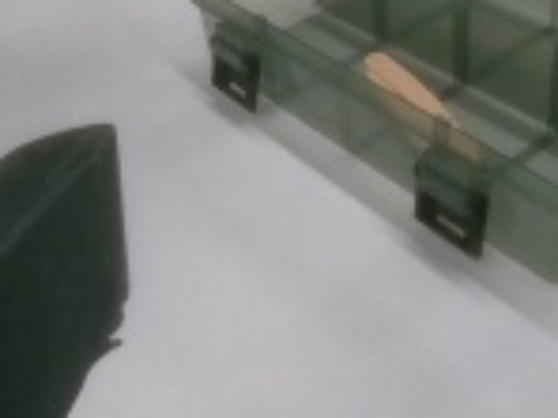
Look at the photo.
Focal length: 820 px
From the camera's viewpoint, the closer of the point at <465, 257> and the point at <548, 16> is the point at <465, 257>.
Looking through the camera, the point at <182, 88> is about 36 cm away.
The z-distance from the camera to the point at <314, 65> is 29 cm.
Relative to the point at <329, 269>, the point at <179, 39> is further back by 12 cm.
